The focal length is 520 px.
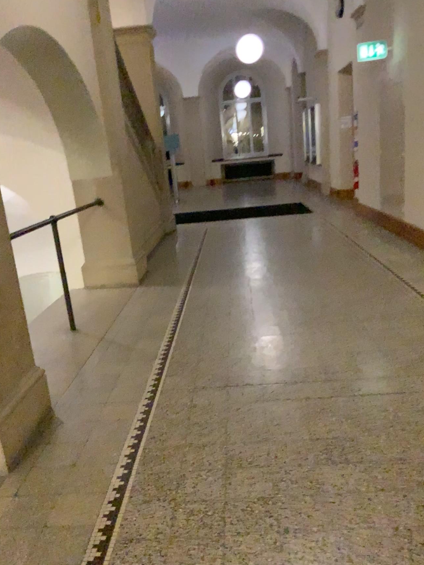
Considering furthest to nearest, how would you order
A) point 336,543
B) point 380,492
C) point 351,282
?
point 351,282, point 380,492, point 336,543

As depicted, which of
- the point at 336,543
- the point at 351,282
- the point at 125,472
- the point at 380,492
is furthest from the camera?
the point at 351,282

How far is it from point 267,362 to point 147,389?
78cm

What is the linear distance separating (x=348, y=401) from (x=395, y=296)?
73.4 inches

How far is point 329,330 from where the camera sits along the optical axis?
146 inches

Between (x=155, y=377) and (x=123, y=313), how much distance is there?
1406mm

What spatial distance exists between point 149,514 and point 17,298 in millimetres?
1251

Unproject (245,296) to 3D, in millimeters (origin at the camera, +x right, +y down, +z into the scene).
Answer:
(303, 127, 4656)

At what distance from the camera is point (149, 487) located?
2.17 metres

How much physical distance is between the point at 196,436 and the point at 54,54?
10.9ft

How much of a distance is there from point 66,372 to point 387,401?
196 cm

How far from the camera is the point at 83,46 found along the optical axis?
4.61m

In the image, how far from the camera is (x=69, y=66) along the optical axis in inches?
177

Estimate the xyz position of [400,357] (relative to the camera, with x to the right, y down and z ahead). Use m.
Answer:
(1.16, 0.46, 3.17)

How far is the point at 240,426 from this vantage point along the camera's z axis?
2.58m

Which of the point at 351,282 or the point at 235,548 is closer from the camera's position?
the point at 235,548

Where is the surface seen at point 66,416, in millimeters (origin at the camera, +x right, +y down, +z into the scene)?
(-785, 727, 2822)

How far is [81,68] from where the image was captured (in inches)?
182

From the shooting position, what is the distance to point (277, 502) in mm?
2012

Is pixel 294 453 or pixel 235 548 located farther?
pixel 294 453

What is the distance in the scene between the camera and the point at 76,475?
229 centimetres

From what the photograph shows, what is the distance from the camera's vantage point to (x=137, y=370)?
3371mm

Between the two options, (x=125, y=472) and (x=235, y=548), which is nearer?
(x=235, y=548)
